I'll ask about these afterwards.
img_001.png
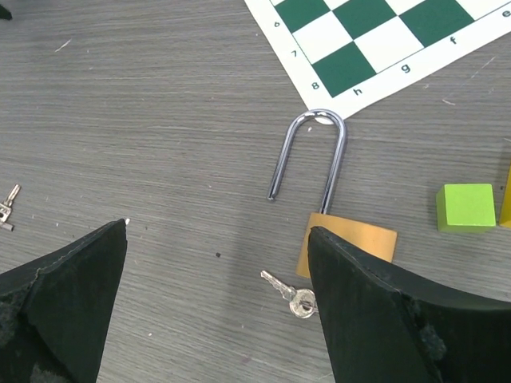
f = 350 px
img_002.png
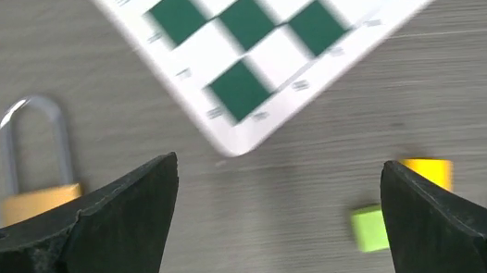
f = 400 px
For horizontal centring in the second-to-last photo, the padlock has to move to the left.
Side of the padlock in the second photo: left.
